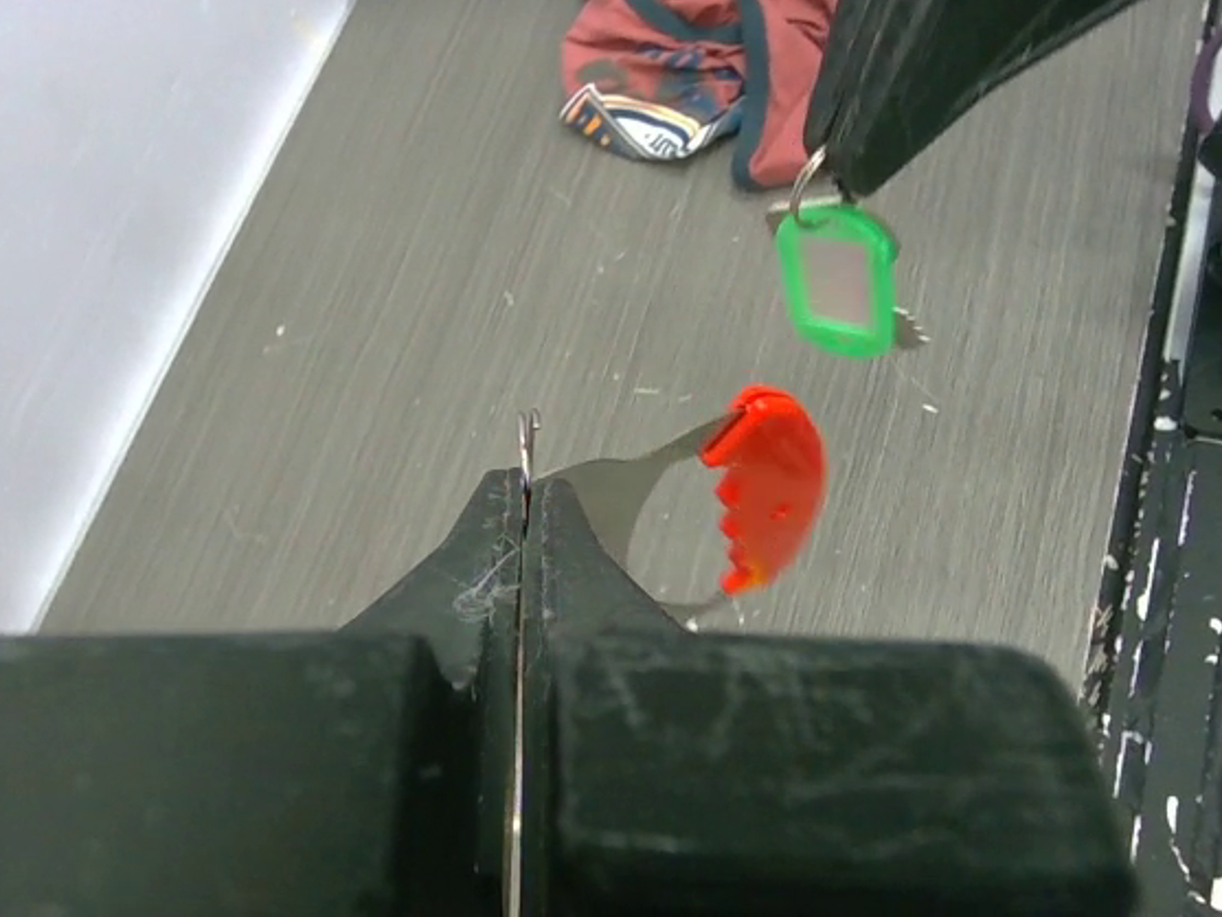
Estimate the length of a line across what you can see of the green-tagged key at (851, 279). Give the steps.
Physical size ≈ 2.2 cm
Endpoints: (784, 279), (894, 279)
Apparent size = 894 − 784 = 110 px
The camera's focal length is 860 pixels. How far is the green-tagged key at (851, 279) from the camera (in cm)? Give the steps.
Depth = focal length × physical size ÷ apparent size = 860 × 2.2 ÷ 110 = 17.2 cm
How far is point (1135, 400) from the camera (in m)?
0.451
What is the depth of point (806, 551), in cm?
48.5
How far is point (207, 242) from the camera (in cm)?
78.8
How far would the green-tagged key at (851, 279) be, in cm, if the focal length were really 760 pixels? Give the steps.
Depth = focal length × physical size ÷ apparent size = 760 × 2.2 ÷ 110 = 15.2 cm
